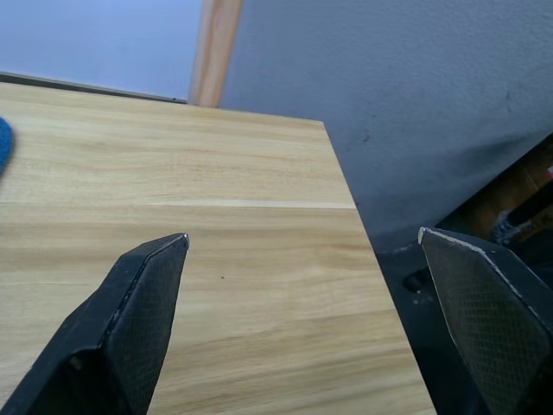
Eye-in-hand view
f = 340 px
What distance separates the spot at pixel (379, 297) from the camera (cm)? approx. 20.4 cm
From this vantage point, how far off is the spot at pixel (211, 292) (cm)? approx. 17.4 cm
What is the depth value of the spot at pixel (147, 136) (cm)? approx. 22.5 cm
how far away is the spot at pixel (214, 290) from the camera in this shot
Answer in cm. approx. 17.4 cm
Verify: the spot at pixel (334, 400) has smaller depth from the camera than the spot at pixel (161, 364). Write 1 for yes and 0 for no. 0
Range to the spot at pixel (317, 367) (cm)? approx. 16.6 cm
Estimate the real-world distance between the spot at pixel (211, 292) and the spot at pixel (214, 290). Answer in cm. approx. 0.2 cm
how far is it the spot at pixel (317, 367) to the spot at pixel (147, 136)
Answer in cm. approx. 17.6 cm
